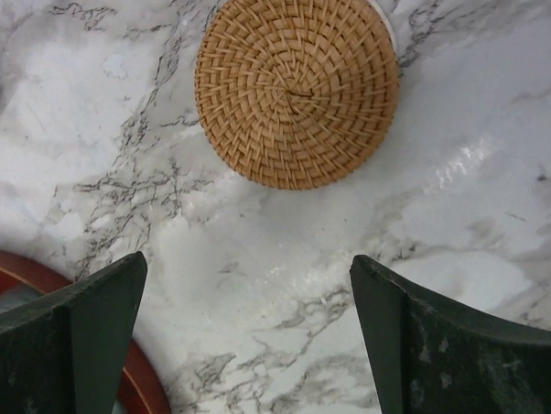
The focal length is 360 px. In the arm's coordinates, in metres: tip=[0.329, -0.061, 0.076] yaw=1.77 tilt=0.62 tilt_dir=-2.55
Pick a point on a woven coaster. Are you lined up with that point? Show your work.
Woven coaster: at (297, 70)
Going straight down, the gripper lands at: (279, 219)
Error right in the image ≈ 0.011 m
Error up in the image ≈ 0.078 m
Image right, in the arm's axes = (cos(yaw), sin(yaw)) = (cos(1.77), sin(1.77)) = (-0.198, 0.980)
Image up, in the arm's axes = (-sin(yaw), cos(yaw)) = (-0.980, -0.198)
Move = error right · image right + error up · image up = 0.011 · (-0.198, 0.980) + 0.078 · (-0.980, -0.198) = (-0.079, -0.005) m
Target = tip + move = (0.329, -0.061) + (-0.079, -0.005) = (0.250, -0.066) m
Distance to move = √((-0.079)² + (-0.005)²) = 0.079 m
Lined up (within 0.02 m)? 0.079 ≥ 0.02, so no
